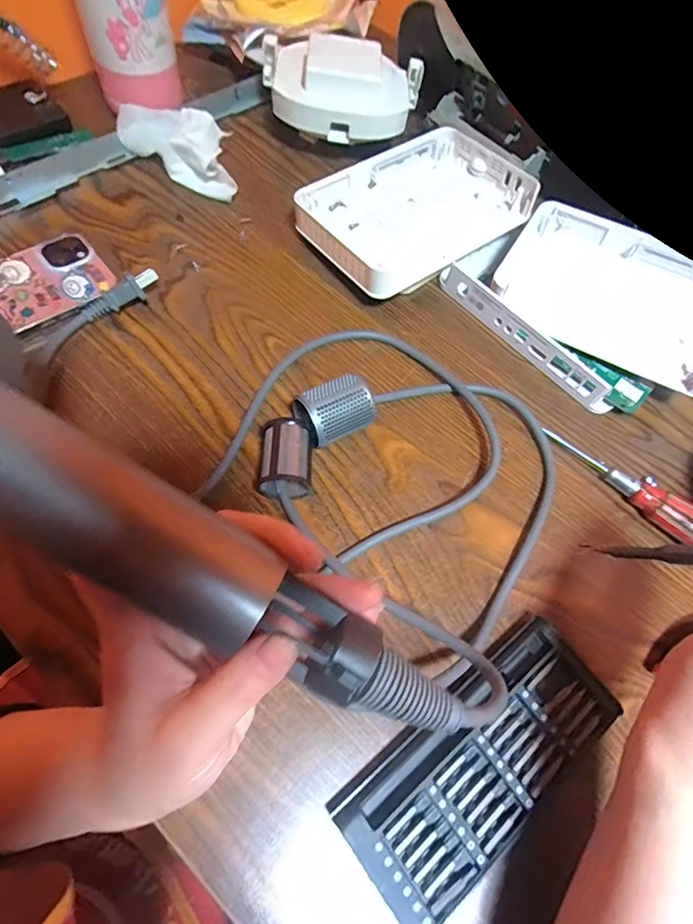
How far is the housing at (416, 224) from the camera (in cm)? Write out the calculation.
Edge pixels: (322, 254), (522, 167)
Real size ≈ 18.3 cm
Size in pixels = √((522 − 322)² + (254 − 167)²) = 218 px
Focal length ≈ 470 px
Depth = focal length × real size / size in pixels = 470 × 18.3 / 218 = 39.5 cm
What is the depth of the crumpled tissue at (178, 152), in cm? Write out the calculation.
Edge pixels: (116, 128), (237, 186)
Real size ≈ 11.2 cm
Size in pixels = √((237 − 116)² + (186 − 128)²) = 134 px
Depth = focal length × real size / size in pixels = 470 × 11.2 / 134 = 39.3 cm
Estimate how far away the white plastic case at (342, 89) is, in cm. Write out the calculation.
Edge pixels: (262, 70), (418, 99)
Real size ≈ 14.1 cm
Size in pixels = √((418 − 262)² + (99 − 70)²) = 159 px
Depth = focal length × real size / size in pixels = 470 × 14.1 / 159 = 41.7 cm
